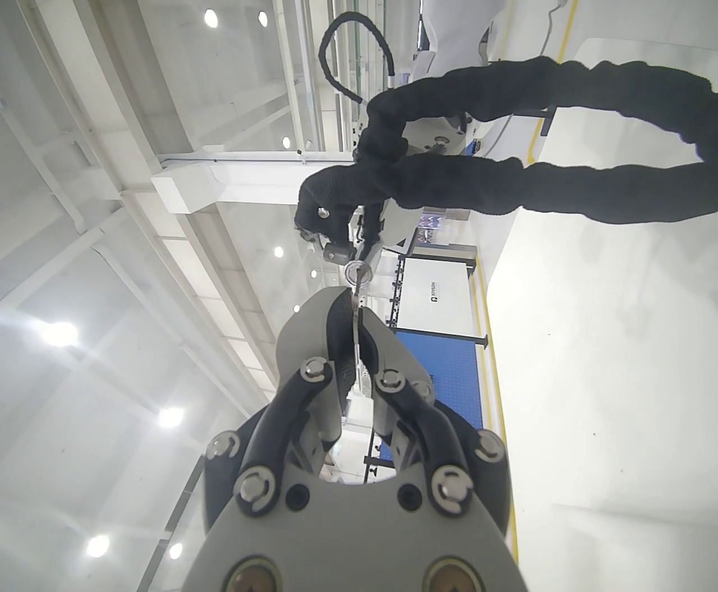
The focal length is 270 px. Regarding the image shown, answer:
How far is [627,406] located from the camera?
0.250 m

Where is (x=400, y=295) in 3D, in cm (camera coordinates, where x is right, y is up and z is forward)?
(58.5, 17.6, 352.3)

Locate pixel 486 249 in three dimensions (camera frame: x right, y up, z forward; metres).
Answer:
(1.700, 0.775, 3.447)

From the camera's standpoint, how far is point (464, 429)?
0.254 feet

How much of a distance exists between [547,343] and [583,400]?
0.125 metres

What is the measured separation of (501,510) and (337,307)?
0.087 m

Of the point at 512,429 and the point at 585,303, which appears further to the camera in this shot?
the point at 512,429

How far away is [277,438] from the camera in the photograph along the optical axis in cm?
7.2

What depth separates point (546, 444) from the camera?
0.385 metres

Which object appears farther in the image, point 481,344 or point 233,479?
point 481,344

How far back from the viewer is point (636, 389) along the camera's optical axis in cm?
24.2

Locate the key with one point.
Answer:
(355, 336)

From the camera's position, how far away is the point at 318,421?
0.091 meters

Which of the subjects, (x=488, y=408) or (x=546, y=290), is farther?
(x=488, y=408)

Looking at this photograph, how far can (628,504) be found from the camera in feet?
0.722

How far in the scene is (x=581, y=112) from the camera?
38.4cm

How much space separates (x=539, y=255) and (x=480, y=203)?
500 millimetres

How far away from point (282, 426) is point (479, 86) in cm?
17.6
